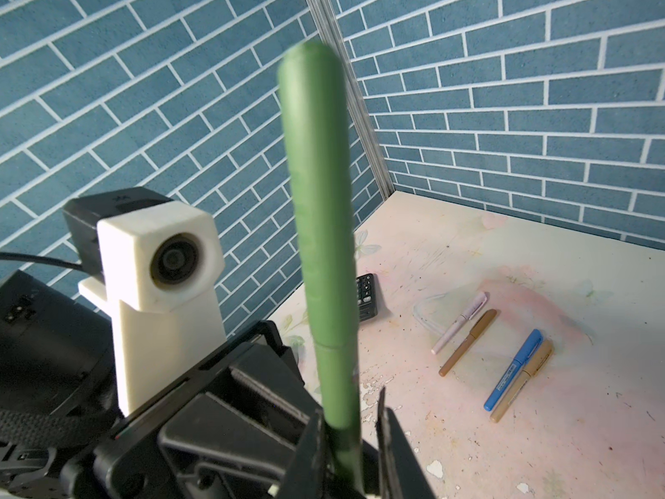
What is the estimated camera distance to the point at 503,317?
0.458 meters

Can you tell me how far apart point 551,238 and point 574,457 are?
34.4 cm

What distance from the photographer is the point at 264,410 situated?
4.71 inches

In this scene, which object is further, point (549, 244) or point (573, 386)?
point (549, 244)

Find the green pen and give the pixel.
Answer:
(321, 224)

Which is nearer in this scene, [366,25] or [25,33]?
[25,33]

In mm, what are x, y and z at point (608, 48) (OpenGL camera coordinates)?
(339, 232, -340)

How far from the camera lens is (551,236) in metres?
0.516

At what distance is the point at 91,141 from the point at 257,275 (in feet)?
1.293

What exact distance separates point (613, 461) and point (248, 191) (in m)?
0.724

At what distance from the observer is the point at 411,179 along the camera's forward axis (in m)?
0.793

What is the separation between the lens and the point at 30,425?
0.120 metres

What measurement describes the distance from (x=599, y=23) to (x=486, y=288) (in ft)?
1.205

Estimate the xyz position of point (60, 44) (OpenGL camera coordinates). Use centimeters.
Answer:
(-40.1, 28.4, -46.1)

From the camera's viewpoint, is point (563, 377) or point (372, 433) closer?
point (563, 377)

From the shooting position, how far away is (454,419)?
394 mm

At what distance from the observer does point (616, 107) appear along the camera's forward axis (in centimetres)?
36.5

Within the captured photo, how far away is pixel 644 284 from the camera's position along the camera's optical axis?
393mm
